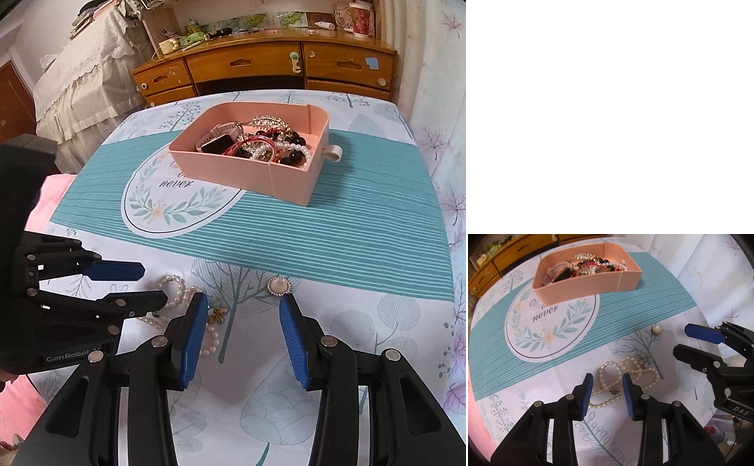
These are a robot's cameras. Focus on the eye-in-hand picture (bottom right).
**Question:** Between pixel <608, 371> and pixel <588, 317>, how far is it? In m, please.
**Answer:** I get 0.087m.

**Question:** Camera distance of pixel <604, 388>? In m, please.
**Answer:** Close to 0.140m.

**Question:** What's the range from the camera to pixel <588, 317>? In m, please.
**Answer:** Roughly 0.165m.

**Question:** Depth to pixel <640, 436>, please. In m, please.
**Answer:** I'd say 0.124m.

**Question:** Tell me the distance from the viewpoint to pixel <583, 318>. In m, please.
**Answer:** Maybe 0.163m.

